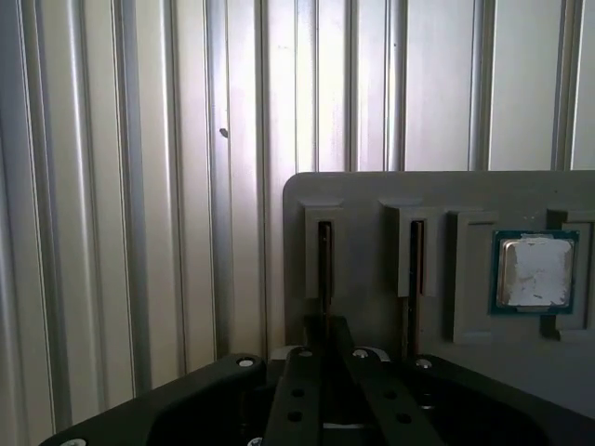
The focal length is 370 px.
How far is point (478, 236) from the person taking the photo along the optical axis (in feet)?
0.51

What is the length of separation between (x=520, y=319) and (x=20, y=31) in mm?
257

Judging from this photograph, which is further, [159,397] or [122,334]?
[122,334]

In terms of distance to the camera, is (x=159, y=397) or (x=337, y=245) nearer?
(x=159, y=397)

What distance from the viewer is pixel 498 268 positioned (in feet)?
0.51

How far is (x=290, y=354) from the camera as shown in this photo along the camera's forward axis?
0.12 meters

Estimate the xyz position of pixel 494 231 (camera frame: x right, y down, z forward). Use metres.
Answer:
(0.083, 0.002, 0.155)

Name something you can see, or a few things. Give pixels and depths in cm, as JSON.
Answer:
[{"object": "ram", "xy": [324, 261], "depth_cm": 15.3}, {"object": "grey tray", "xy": [372, 190], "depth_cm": 15.9}]

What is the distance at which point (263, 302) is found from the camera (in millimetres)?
173

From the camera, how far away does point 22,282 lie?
0.17 m

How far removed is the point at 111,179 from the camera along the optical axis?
0.17 m

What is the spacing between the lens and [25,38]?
0.16 meters

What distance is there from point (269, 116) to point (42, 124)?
10.2 cm

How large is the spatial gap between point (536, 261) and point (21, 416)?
248mm

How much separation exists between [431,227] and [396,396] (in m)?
0.07

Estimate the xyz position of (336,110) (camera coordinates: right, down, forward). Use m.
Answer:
(0.017, -0.053, 0.164)

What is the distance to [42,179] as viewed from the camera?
0.543ft
